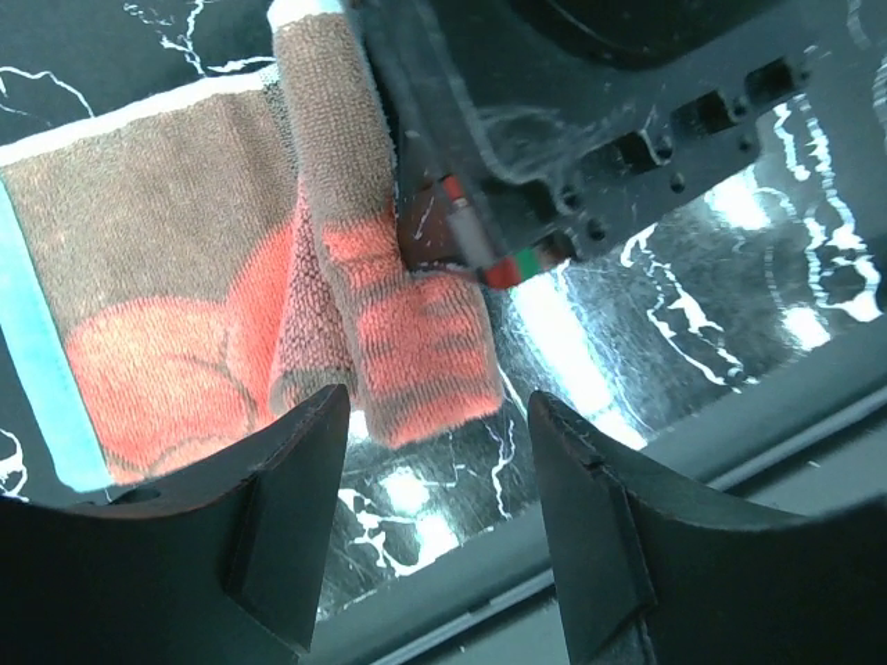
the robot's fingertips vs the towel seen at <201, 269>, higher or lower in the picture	lower
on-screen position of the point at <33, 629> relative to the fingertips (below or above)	below
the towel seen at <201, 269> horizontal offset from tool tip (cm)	left 8.8
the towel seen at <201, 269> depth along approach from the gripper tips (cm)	6.4
